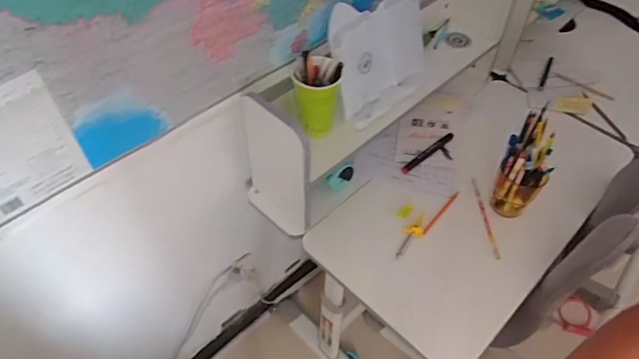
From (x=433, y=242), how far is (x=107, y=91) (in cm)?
60.3

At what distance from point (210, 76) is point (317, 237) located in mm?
338

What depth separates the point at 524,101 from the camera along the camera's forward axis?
115.9 cm

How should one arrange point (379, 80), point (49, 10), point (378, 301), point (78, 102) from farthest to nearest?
point (379, 80) > point (378, 301) > point (78, 102) > point (49, 10)

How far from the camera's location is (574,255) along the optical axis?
2.708 feet

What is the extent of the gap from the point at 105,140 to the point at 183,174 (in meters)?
0.352

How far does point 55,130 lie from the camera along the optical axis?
1.984 feet

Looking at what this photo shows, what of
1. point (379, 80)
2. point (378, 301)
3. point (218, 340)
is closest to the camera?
point (378, 301)

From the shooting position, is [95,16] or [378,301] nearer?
[95,16]

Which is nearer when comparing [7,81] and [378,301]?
[7,81]

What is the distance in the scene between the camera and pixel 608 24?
4.613ft

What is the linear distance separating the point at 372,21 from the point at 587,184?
0.606 m

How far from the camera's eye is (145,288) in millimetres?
1153

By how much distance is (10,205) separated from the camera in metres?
0.626

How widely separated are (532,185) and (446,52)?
1.352 ft

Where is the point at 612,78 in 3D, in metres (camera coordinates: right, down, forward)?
(0.772, -0.265, 1.247)

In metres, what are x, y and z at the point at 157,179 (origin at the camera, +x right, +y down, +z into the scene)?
(-0.342, 0.001, 0.998)

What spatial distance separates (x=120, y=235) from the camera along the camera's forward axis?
1.055m

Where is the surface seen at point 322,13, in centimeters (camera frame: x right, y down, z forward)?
(0.6, -29.6, 84.5)

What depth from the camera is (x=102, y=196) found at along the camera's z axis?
38.38 inches

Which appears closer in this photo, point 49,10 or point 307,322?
point 49,10

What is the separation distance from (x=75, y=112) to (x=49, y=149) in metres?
0.060

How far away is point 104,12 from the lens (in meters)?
0.551
